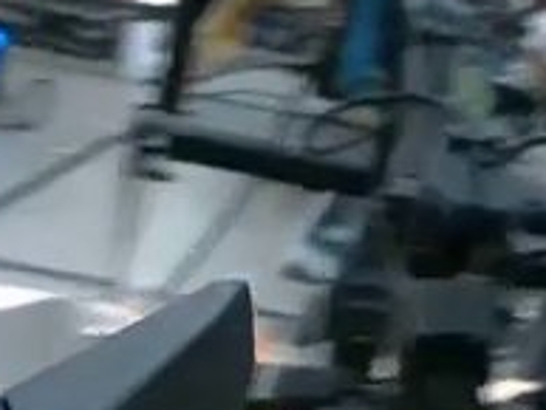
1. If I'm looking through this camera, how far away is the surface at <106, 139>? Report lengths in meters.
5.072 meters
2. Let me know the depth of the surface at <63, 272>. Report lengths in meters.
3.373 meters
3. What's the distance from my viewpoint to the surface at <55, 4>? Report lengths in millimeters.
5519 millimeters
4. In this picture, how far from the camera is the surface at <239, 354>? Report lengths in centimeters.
10.6 centimeters
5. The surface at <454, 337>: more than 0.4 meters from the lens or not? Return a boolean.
true
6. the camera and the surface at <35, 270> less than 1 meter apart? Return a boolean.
false
